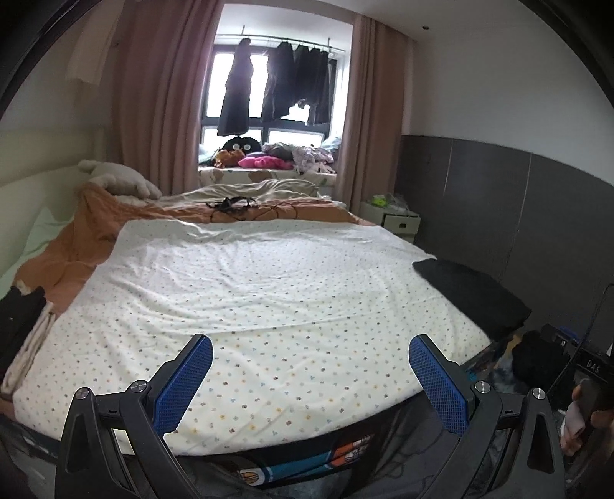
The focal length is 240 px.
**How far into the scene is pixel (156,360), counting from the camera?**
343 mm

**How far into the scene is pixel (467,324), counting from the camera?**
525 mm

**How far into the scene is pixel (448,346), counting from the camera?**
442 mm

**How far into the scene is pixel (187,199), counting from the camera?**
1302 mm

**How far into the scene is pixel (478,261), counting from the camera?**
1395 mm

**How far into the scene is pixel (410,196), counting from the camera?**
2018 mm

